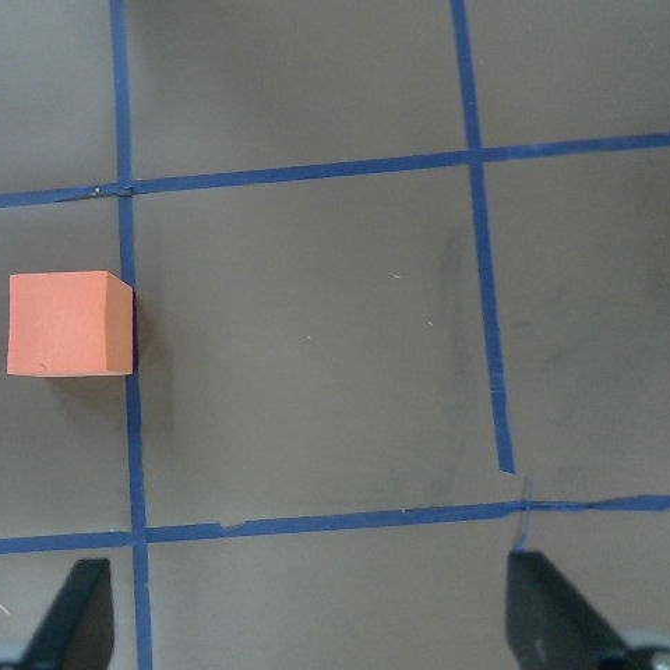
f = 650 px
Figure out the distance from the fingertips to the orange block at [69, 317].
266 millimetres
